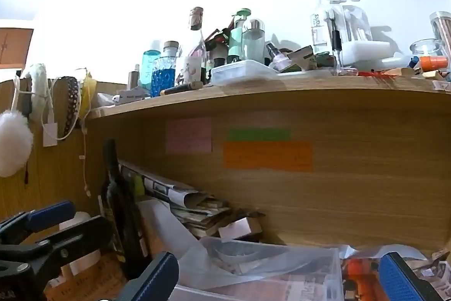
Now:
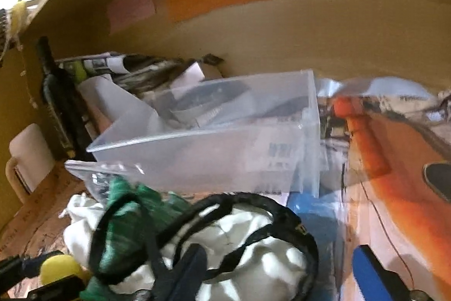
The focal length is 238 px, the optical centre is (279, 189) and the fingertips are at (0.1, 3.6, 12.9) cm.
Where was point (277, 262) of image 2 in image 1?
out of view
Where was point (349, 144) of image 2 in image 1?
out of view
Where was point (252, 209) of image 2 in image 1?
out of view
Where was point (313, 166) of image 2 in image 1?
out of view
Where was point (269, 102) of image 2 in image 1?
[297, 261]
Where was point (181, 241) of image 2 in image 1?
out of view
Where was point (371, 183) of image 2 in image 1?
out of view
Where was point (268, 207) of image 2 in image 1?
out of view
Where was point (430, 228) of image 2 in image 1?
out of view
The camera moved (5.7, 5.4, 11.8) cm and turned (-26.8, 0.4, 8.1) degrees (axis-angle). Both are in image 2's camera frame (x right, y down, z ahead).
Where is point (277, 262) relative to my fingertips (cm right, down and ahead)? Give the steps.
Same point in image 1: out of view, so can't triangulate
Depth ≈ 12.6 cm
Right of the camera = (x - centre x) × depth / focal length = (277 - 279) × 12.6 / 238 = -0.1 cm
Down from the camera = (y - centre y) × depth / focal length = (262 - 189) × 12.6 / 238 = 3.9 cm
From the fingertips = (right, down, depth) - fingertips = (-0.1, 3.9, 12.6) - (0.1, 3.6, 12.9) = (-0.2, 0.3, -0.3) cm
Between the fingers? yes
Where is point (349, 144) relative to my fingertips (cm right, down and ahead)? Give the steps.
Same point in image 1: out of view, so can't triangulate
Depth ≈ 28.0 cm
Right of the camera ≈ 8.6 cm
Down from the camera ≈ -5.5 cm
From the fingertips = (right, down, depth) - fingertips = (8.6, -5.5, 28.0) - (0.1, 3.6, 12.9) = (8.5, -9.1, 15.1) cm
Between the fingers? no
